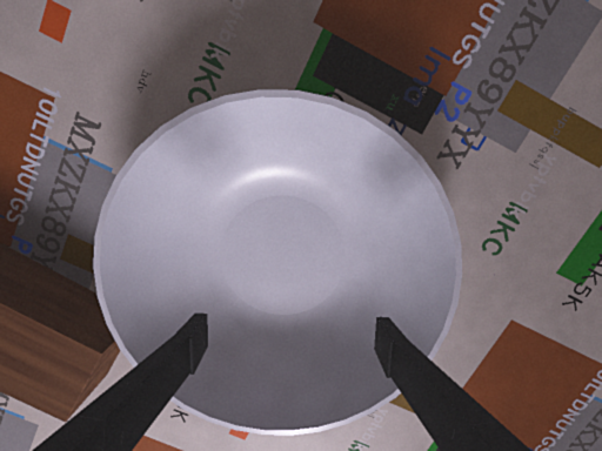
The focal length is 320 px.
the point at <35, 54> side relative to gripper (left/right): left
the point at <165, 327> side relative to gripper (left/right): left
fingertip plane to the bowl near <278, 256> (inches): 2.4
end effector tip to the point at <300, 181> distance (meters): 0.084
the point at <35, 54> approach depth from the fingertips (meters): 0.062
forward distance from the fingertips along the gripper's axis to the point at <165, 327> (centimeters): 4.4
